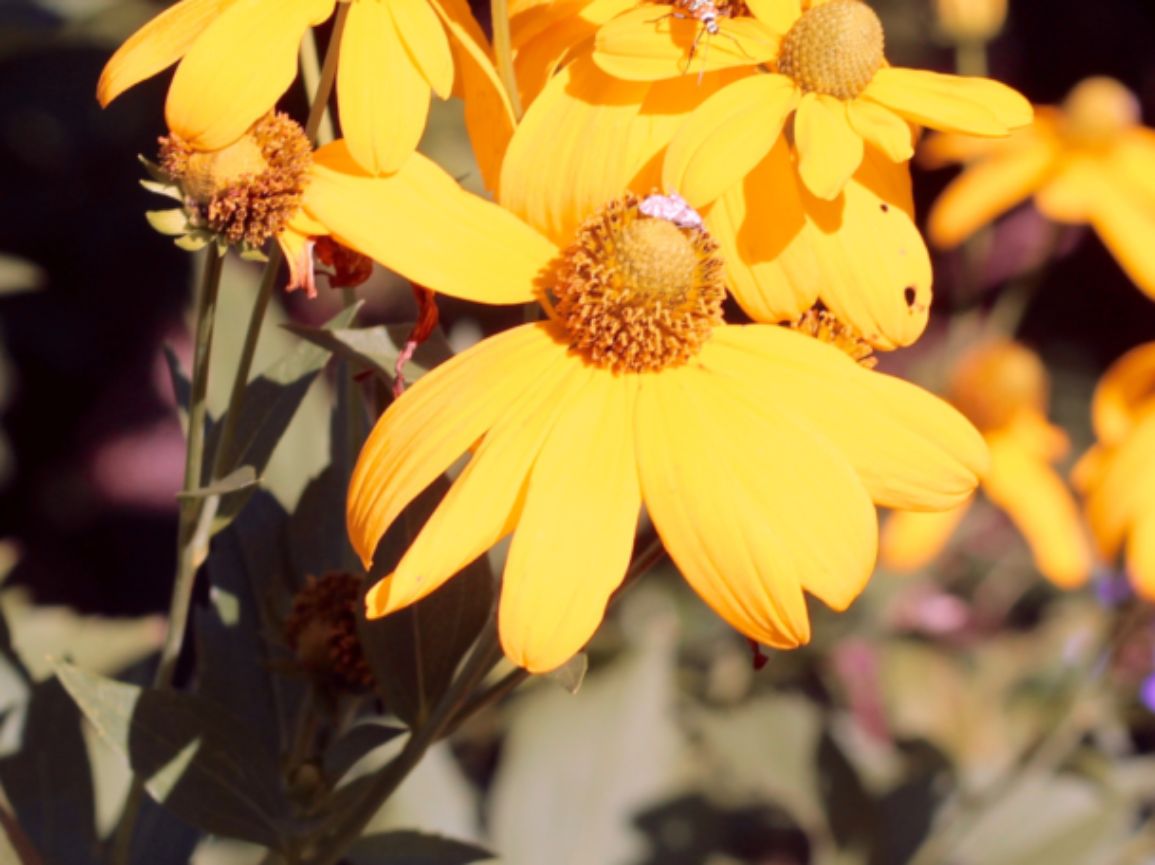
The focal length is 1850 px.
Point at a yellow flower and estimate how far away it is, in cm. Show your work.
Position in the image: (623, 422)
Edge pixels: (308, 207), (954, 503)
Size in pixels = sqrt((954 - 308)^2 + (503 - 207)^2) = 711 px
Real size: about 8.1 cm
Depth = focal length * real size / size in pixels = 1850 * 8.1 / 711 = 21.1 cm
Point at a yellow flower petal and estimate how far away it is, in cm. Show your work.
Position in the image: (575, 526)
Edge pixels: (531, 668), (613, 378)
Size in pixels = sqrt((613 - 531)^2 + (668 - 378)^2) = 301 px
Real size: about 3.3 cm
Depth = focal length * real size / size in pixels = 1850 * 3.3 / 301 = 20.3 cm
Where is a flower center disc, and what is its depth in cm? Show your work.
Position in the image: (638, 291)
Edge pixels: (566, 249), (710, 331)
Size in pixels = sqrt((710 - 566)^2 + (331 - 249)^2) = 166 px
Real size: about 2.0 cm
Depth = focal length * real size / size in pixels = 1850 * 2.0 / 166 = 22.3 cm
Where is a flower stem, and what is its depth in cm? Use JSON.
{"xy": [503, 33], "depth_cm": 21.9}
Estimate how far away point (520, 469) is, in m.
0.207
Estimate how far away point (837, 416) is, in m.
0.213
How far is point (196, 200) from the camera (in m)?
0.210
